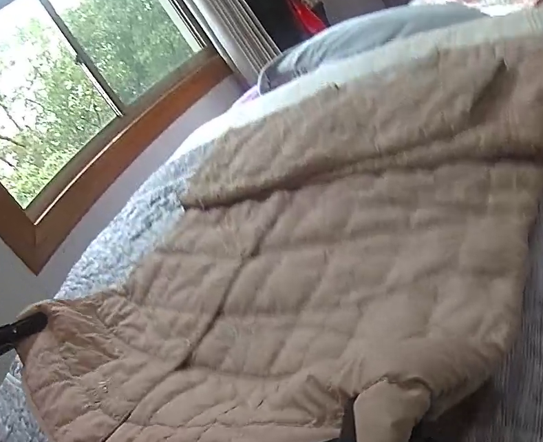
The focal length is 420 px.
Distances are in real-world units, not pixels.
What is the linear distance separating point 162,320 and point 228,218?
0.152 m

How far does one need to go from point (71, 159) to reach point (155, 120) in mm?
438

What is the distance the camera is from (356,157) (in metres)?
0.389

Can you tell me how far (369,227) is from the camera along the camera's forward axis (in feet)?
0.990

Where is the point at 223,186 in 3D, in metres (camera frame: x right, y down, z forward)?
(-0.063, -0.045, 0.542)

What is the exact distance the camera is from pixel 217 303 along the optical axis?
0.347 metres

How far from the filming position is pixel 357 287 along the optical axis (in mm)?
252

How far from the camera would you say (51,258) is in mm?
1538

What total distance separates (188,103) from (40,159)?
782 mm

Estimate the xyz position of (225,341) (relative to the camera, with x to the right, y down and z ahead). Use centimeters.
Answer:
(-3.6, 8.6, 29.8)

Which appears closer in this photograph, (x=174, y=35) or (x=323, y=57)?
(x=323, y=57)

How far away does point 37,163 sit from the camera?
5.329 ft

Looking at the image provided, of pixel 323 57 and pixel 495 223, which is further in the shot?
pixel 323 57

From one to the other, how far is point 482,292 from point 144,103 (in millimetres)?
2036

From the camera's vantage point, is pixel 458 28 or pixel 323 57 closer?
pixel 458 28

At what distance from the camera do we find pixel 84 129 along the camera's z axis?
1.786 m

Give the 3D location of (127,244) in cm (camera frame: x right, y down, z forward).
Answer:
(-28.1, 3.5, 78.6)

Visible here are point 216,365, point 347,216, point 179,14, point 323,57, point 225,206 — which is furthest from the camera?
point 179,14

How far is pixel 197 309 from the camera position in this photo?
365 millimetres

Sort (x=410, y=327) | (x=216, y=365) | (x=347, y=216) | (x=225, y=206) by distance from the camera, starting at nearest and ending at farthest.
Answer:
(x=410, y=327)
(x=216, y=365)
(x=347, y=216)
(x=225, y=206)

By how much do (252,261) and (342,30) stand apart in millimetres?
1064

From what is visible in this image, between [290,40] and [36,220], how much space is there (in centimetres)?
172.6

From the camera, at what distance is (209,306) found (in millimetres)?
353
